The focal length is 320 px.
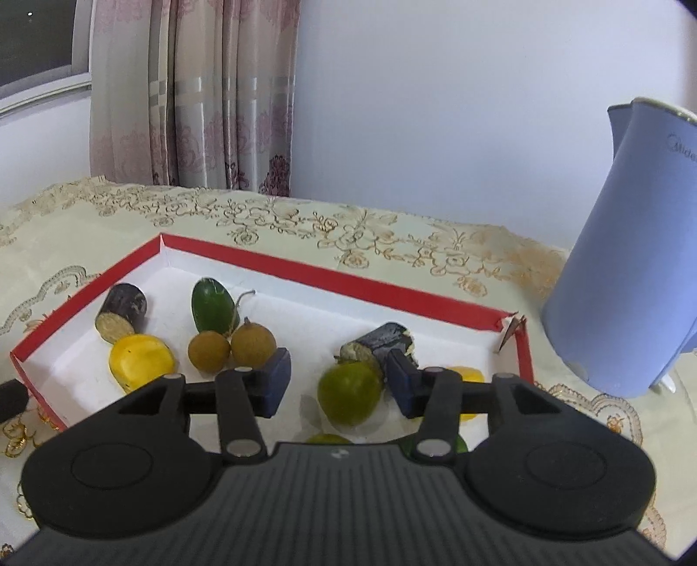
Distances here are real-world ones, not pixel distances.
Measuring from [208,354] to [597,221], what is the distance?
30.4 cm

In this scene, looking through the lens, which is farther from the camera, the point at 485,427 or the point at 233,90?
the point at 233,90

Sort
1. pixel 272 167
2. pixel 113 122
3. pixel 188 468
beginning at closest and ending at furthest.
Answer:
pixel 188 468, pixel 113 122, pixel 272 167

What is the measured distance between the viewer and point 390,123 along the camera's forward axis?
2.957ft

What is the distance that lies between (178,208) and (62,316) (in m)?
0.24

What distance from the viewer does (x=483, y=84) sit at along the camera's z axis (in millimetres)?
686

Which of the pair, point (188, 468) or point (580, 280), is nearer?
point (188, 468)

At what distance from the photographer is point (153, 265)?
268 mm

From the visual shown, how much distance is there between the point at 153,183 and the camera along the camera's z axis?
720 mm

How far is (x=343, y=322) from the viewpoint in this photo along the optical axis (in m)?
0.24

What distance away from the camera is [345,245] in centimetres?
34.5

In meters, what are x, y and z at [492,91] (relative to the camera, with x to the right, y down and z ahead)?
(0.403, -0.483, 0.681)

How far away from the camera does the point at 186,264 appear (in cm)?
27.3

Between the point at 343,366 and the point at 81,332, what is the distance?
0.21m

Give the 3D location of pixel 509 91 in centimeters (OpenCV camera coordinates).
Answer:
(43.9, -47.6, 65.5)

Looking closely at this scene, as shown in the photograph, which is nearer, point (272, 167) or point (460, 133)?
point (460, 133)

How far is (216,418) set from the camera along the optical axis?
0.15 metres

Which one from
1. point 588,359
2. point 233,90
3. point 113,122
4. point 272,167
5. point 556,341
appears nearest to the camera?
point 588,359

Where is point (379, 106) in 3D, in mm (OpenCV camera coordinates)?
(124, -517, 893)

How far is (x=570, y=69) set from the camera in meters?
0.51

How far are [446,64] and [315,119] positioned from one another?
1.637ft

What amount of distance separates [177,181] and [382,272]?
719 millimetres

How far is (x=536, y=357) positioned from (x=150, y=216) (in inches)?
18.05
